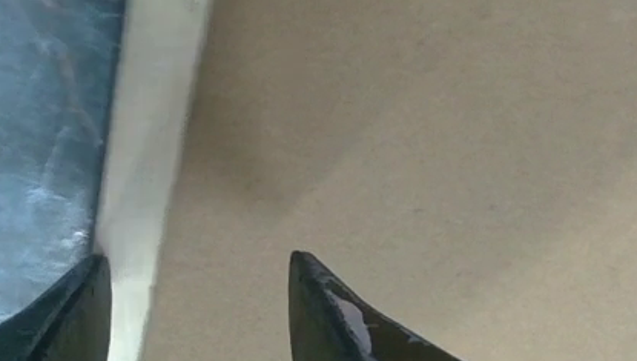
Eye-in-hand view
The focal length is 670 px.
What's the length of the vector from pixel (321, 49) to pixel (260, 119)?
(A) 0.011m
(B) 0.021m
(B)
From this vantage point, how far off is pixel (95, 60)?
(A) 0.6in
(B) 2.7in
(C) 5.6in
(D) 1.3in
(C)
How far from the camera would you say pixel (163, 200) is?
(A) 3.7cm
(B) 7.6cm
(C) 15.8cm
(C)
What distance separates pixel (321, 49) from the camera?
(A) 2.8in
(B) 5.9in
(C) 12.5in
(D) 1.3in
(B)
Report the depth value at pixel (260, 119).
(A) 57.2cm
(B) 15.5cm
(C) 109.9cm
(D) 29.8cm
(B)
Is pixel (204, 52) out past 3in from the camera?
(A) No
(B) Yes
(B)
